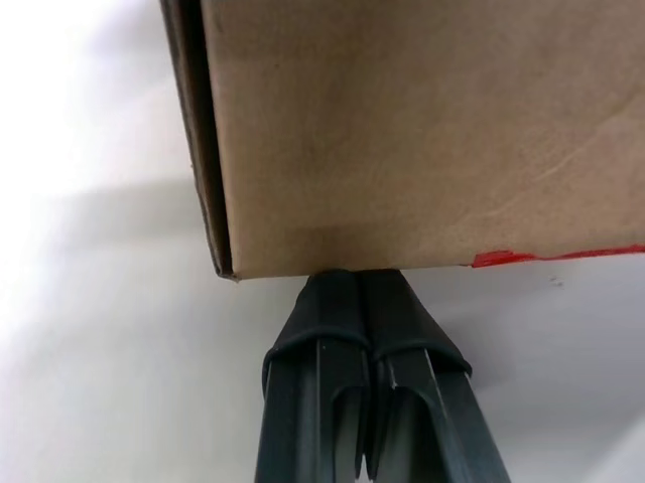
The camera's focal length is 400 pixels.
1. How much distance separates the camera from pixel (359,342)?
6.2 cm.
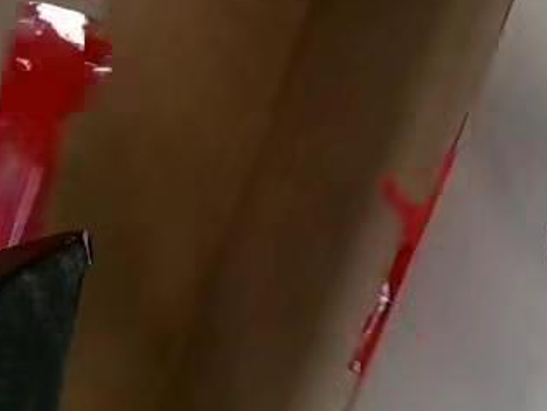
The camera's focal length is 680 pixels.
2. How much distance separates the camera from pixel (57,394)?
8.9 cm.
